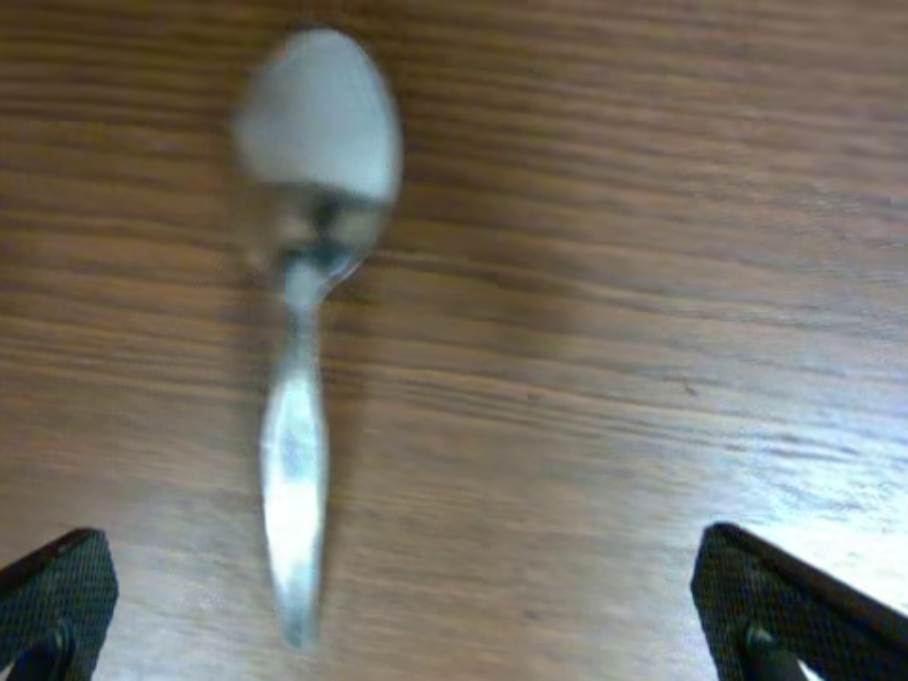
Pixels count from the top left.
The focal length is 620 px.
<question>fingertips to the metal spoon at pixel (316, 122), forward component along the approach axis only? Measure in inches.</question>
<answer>Something like 1.5 inches.</answer>
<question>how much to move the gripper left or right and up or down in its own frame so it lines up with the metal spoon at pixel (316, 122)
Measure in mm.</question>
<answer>To line the gripper up with the metal spoon at pixel (316, 122) in its own frame, it should move 15 millimeters left and 60 millimeters up.</answer>
